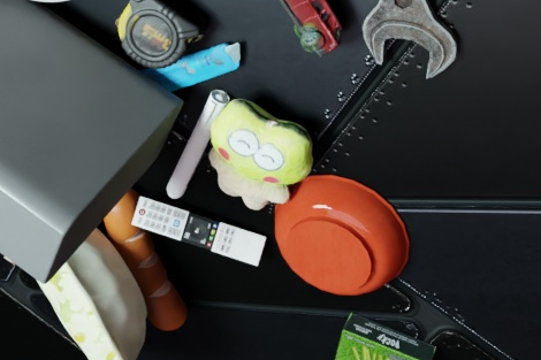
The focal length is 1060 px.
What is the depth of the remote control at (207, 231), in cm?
97.7
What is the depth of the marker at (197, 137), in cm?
93.8
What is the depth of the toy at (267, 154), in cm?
89.8
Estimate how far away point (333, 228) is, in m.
0.893
